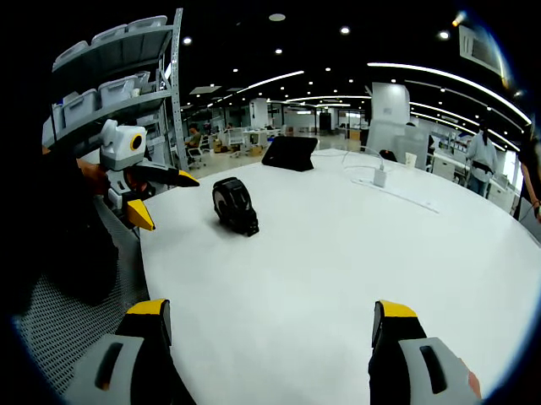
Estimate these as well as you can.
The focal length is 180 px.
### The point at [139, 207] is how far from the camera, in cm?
16.9cm.

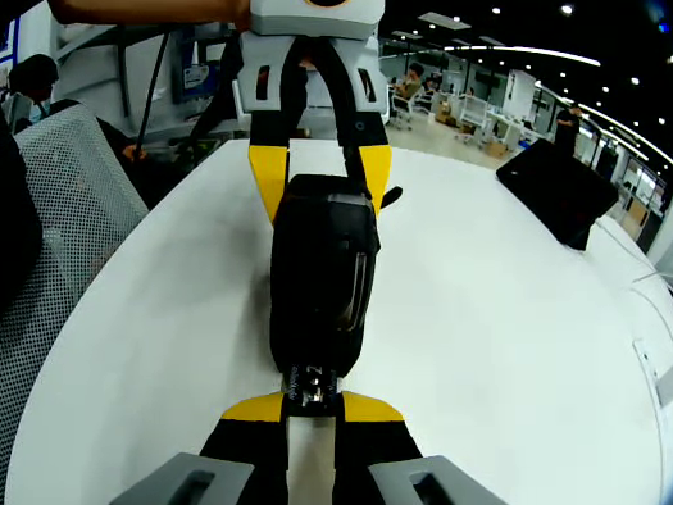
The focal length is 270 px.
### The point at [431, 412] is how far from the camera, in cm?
12.7cm.

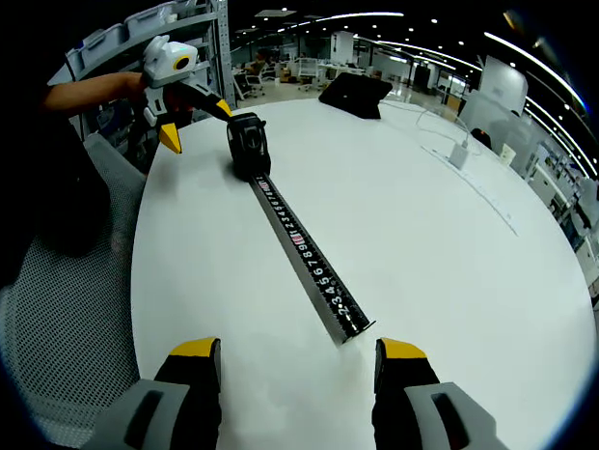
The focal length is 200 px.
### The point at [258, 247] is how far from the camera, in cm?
20.2cm.

